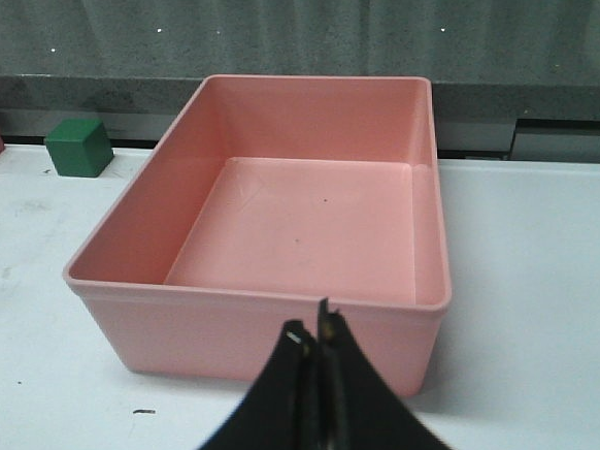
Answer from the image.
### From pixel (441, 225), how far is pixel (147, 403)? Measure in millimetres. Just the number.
238

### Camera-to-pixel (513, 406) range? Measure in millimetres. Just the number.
346

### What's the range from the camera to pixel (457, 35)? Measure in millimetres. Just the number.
632

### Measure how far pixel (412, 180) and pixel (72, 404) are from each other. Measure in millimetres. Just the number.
381

